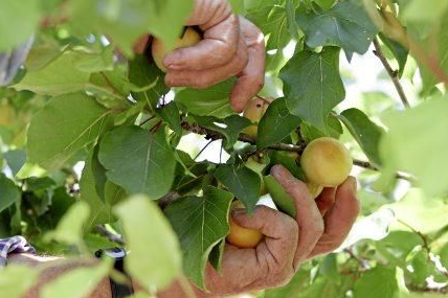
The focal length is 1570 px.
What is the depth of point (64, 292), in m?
0.836
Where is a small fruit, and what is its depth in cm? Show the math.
Location: (326, 162)
Endpoints: (306, 147), (346, 177)
Apparent size = sqrt((346 - 306)**2 + (177 - 147)**2) = 50 px
True size ~ 4.4 cm
Distance = focal length * true size / apparent size = 1570 * 4.4 / 50 = 138.2 cm
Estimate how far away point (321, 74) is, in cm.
136.2
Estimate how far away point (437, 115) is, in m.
0.846
